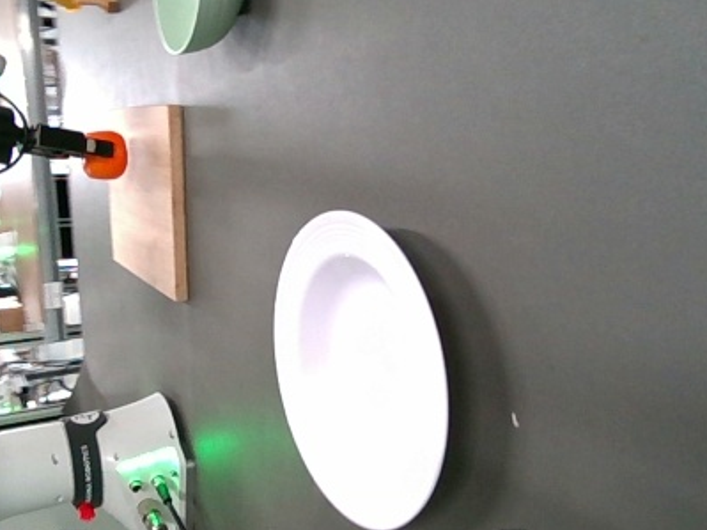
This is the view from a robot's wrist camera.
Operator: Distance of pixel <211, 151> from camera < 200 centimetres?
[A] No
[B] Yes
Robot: B
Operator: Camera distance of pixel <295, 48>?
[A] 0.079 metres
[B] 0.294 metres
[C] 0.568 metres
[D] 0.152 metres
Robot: C
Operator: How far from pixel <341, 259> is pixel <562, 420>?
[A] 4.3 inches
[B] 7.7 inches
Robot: B
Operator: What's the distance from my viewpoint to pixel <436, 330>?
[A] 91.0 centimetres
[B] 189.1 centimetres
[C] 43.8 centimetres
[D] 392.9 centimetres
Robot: C
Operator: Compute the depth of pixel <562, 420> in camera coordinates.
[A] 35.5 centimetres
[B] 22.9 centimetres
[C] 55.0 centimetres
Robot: A
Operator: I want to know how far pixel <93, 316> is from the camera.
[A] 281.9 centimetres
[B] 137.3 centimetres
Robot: B
